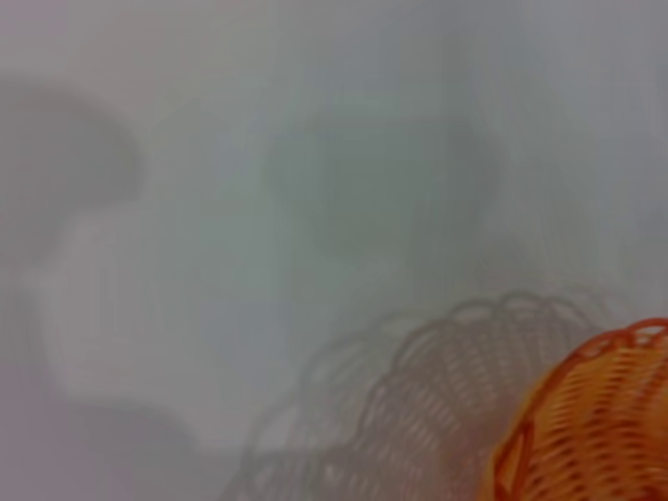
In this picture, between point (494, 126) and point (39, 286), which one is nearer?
point (39, 286)

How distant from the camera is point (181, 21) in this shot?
20.7cm

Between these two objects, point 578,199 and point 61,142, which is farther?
point 578,199

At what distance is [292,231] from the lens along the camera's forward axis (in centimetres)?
21.7

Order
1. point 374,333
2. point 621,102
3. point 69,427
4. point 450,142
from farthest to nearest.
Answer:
1. point 621,102
2. point 450,142
3. point 374,333
4. point 69,427

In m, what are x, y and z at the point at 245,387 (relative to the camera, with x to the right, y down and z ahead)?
(-0.025, 0.042, 0.197)

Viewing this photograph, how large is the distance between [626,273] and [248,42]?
0.223m

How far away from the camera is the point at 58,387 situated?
16.7 centimetres

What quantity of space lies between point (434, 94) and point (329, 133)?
6.2 centimetres

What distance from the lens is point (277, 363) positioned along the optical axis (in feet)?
0.670

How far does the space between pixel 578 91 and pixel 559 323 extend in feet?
0.412

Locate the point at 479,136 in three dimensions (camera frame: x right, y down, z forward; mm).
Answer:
(67, -52, 281)

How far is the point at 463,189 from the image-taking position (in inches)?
10.61

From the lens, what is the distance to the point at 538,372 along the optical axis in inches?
10.80

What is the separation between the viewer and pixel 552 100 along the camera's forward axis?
1.041ft

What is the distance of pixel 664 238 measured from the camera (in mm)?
353

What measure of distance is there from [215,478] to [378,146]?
13.3cm

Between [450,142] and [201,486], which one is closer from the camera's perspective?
[201,486]

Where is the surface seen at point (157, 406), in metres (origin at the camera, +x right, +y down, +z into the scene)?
(-0.048, 0.043, 0.180)

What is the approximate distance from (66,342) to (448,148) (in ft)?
0.557

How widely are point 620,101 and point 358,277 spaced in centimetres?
21.5

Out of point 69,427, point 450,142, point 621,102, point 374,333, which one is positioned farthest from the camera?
point 621,102

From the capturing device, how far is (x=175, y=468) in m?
0.180
